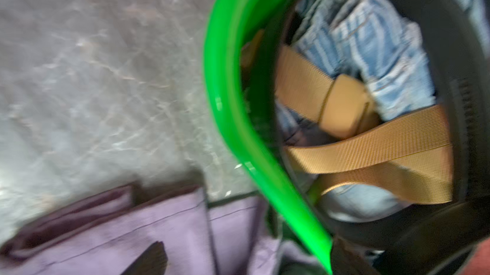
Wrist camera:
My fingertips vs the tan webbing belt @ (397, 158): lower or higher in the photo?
lower
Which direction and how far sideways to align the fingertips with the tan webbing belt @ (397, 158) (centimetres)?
13.7 to the right
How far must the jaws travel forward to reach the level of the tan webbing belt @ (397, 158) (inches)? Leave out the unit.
3.7
